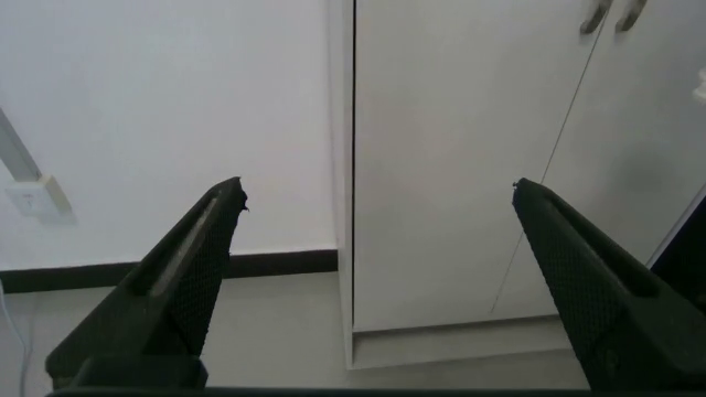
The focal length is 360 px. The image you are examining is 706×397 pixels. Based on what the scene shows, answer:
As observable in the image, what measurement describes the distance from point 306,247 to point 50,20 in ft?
2.162

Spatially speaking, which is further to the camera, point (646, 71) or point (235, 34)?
point (235, 34)

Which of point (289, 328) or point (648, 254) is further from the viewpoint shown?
point (289, 328)

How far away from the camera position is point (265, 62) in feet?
2.194

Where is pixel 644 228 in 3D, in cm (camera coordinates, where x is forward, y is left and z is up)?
(58.7, -48.4, -4.5)

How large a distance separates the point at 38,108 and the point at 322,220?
0.602 m

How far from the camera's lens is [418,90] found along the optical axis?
41.1 centimetres

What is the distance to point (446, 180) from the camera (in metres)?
0.492

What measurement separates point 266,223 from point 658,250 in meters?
0.786

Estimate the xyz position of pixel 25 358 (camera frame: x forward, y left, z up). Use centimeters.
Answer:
(78.3, 72.2, -34.9)

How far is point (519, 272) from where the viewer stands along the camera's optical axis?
63.8 cm

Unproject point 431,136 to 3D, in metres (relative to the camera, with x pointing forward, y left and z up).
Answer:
(0.448, -0.099, 0.082)

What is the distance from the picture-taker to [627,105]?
1.488ft

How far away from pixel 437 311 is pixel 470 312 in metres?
0.071

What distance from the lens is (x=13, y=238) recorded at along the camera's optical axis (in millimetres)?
814

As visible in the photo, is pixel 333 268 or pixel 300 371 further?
pixel 333 268

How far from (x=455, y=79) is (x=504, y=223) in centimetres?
25.6

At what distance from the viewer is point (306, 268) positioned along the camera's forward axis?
0.942 meters

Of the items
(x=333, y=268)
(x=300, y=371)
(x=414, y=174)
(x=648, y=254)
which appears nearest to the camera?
(x=414, y=174)

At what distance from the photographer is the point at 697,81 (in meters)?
0.445

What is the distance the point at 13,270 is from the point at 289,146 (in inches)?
29.34

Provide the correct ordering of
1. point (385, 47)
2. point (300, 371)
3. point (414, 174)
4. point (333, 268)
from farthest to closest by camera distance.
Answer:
1. point (333, 268)
2. point (300, 371)
3. point (414, 174)
4. point (385, 47)

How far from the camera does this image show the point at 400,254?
0.564 meters
